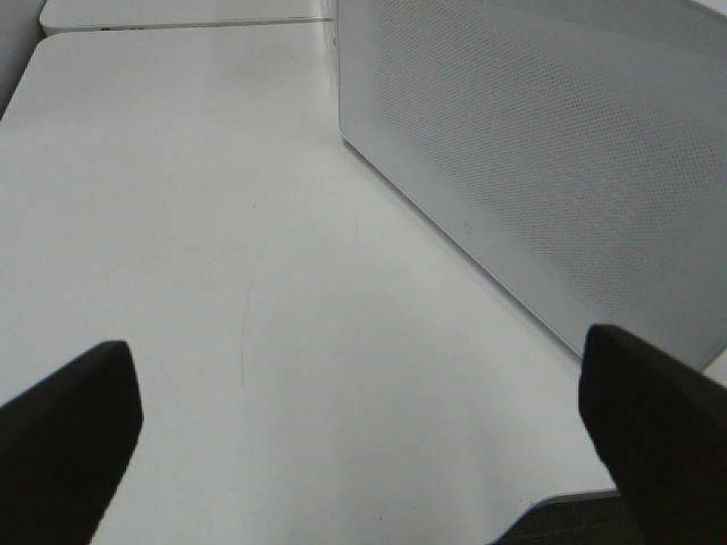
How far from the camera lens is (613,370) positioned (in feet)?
0.353

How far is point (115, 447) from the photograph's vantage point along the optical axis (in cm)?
11.1

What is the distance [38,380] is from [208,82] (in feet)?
1.169

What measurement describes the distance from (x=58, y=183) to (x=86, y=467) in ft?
1.572

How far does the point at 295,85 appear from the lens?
0.609m

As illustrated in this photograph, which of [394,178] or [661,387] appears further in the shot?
[394,178]

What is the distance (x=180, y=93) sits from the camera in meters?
0.599

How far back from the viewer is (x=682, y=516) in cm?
9.0

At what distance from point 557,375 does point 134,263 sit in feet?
1.091

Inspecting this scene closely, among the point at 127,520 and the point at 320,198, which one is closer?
the point at 127,520

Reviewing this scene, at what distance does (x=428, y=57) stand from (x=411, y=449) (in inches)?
10.19

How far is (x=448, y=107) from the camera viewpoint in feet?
1.272

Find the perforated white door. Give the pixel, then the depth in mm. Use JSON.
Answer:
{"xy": [545, 149], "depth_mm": 329}

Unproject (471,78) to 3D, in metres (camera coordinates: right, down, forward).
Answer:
(0.070, -0.107, 0.356)

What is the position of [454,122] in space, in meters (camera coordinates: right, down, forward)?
(0.065, -0.087, 0.389)

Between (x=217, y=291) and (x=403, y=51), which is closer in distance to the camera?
(x=403, y=51)

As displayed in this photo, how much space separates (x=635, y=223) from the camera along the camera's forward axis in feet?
0.982

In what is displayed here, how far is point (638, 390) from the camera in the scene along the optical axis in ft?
0.328
